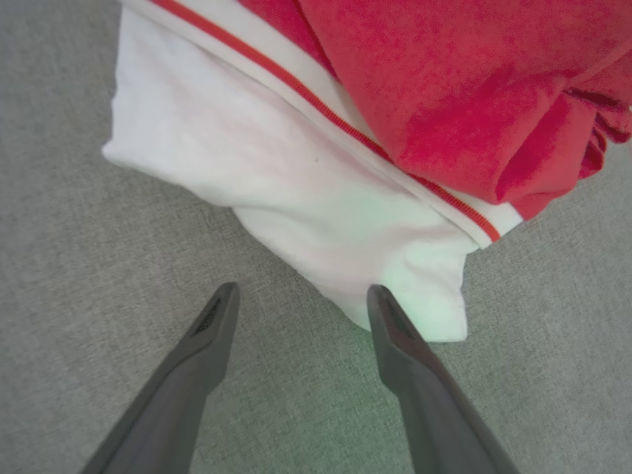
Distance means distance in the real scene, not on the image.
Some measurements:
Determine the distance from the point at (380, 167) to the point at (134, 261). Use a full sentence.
From the point at (380, 167) to the point at (134, 261) it is 0.092 metres.

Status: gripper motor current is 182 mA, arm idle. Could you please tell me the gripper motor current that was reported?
182 mA

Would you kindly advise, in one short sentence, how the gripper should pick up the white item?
Pinch a loose edge or fold gently and lift slowly so it doesn't snag or stretch.

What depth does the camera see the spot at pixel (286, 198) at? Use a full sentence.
The camera is separated from the spot at pixel (286, 198) by 0.101 metres.

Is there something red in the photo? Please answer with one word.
Yes

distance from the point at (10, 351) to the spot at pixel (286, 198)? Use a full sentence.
The Euclidean distance from the point at (10, 351) to the spot at pixel (286, 198) measures 0.103 metres.

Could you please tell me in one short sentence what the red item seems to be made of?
It seems to be made of soft fabric.

